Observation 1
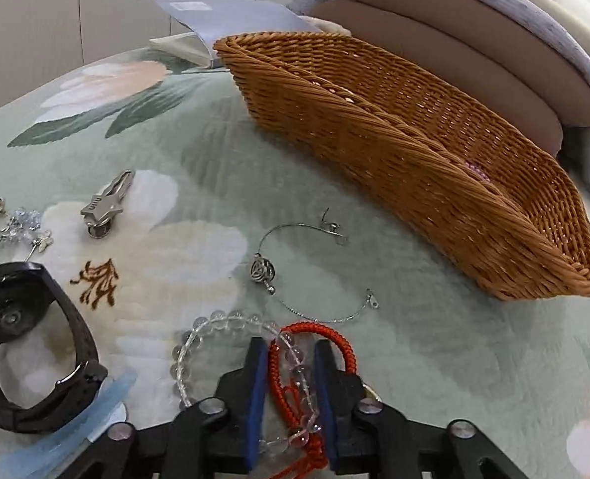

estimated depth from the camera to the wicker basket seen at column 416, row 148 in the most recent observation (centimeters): 12.5
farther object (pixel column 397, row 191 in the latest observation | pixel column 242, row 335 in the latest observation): pixel column 397, row 191 in the latest observation
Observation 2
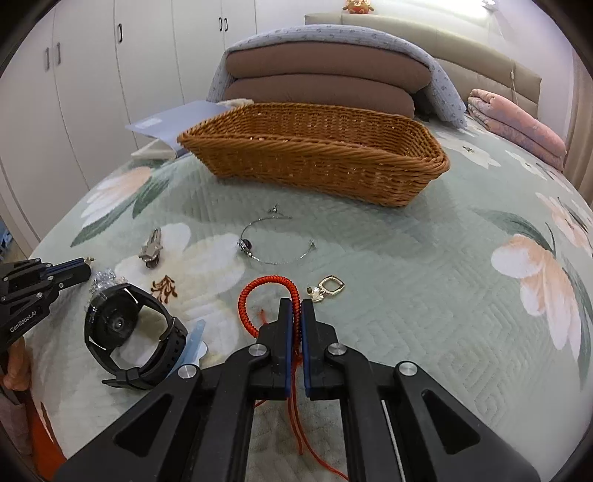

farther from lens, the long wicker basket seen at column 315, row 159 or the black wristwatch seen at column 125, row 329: long wicker basket
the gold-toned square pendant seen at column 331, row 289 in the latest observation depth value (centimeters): 14.9
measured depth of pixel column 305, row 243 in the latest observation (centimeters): 18.0
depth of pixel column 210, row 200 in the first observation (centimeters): 16.6
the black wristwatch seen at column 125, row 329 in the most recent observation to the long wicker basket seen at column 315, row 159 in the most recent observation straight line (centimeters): 20.1
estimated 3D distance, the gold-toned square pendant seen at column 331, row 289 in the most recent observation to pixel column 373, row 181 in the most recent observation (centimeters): 10.4
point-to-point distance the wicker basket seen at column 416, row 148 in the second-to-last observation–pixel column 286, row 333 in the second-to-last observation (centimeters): 9.8
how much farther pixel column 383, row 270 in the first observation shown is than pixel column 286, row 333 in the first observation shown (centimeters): 3.3
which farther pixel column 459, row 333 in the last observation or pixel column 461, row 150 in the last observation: pixel column 461, row 150 in the last observation
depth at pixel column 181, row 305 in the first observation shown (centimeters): 12.3
